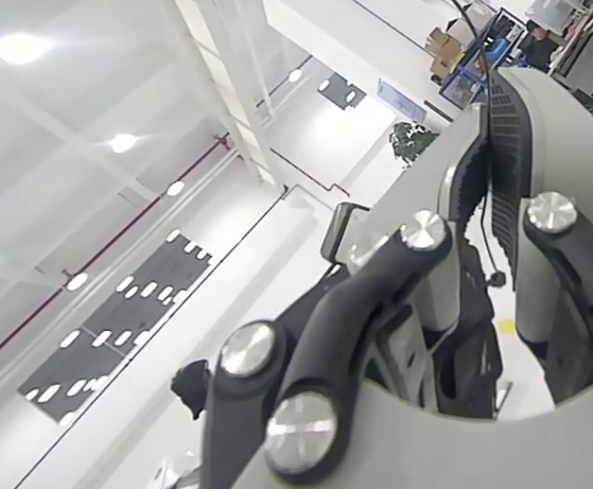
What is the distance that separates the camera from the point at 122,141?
5.835 meters

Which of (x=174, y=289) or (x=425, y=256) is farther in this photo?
(x=174, y=289)

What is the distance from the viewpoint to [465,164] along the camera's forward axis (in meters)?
0.098

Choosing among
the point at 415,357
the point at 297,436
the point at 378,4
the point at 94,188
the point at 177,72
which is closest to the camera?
the point at 297,436

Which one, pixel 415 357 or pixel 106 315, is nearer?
pixel 415 357

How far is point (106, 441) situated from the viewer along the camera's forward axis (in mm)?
6906

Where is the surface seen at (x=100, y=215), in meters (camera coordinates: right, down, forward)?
(-2.032, -0.456, 6.686)

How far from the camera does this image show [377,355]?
3.30 inches

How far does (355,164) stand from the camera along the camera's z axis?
6491 millimetres

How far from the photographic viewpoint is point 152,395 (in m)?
6.914

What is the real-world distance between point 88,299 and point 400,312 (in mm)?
7320

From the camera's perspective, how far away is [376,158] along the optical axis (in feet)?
20.832

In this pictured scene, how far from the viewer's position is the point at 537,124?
0.087 meters

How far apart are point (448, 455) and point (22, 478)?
7725mm

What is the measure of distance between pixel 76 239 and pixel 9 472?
2.323m

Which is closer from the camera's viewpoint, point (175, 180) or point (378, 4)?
point (378, 4)

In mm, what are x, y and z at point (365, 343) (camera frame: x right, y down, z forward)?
(11, 15, 80)

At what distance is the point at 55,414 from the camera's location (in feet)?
23.338

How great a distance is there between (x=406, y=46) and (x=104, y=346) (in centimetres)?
512.2

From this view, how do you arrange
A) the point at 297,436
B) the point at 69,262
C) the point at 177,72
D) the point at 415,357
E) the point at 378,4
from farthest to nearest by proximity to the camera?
the point at 69,262, the point at 177,72, the point at 378,4, the point at 415,357, the point at 297,436

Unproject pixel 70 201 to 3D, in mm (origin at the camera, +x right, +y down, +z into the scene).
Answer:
(-2131, -576, 6133)

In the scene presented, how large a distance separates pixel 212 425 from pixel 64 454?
24.375 feet

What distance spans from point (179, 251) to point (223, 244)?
48.4 cm
